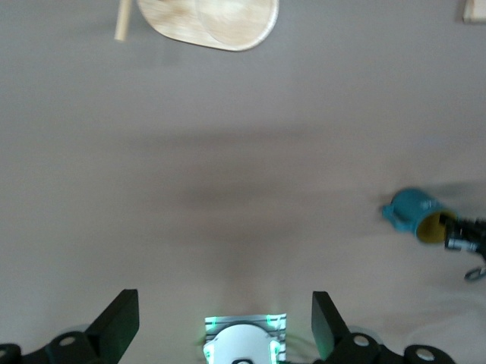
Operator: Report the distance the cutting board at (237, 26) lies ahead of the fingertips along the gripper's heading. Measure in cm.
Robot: Roughly 32.5 centimetres.
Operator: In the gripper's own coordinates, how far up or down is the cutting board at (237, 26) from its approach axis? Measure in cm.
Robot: Up: 28.7 centimetres.
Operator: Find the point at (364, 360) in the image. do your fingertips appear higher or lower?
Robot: Higher.
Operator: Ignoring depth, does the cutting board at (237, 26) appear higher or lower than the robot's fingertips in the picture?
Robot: Higher.
